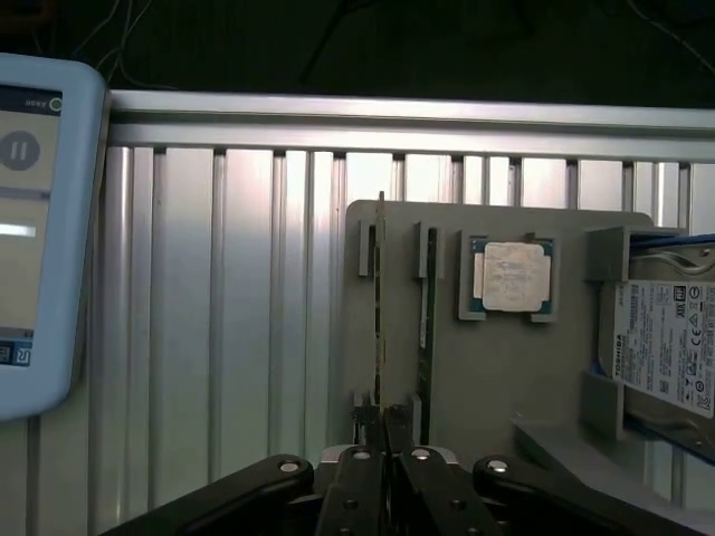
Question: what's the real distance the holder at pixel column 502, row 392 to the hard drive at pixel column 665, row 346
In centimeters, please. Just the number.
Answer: 9.9

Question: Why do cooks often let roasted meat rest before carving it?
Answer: Resting helps the meat hold on to more of its juices when it is cut.

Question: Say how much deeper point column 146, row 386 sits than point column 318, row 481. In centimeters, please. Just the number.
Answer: 18.8

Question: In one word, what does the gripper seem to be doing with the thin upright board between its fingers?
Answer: Grasping

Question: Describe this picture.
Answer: A black gripper reaches over a grey holder with computer parts on a silver metal surface, with a blue-framed screen off to the left.

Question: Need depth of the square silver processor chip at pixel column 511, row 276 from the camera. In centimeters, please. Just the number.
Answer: 27.7

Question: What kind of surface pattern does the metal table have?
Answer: It has long parallel ridges and grooves.

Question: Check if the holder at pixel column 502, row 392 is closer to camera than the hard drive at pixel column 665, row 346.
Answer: no

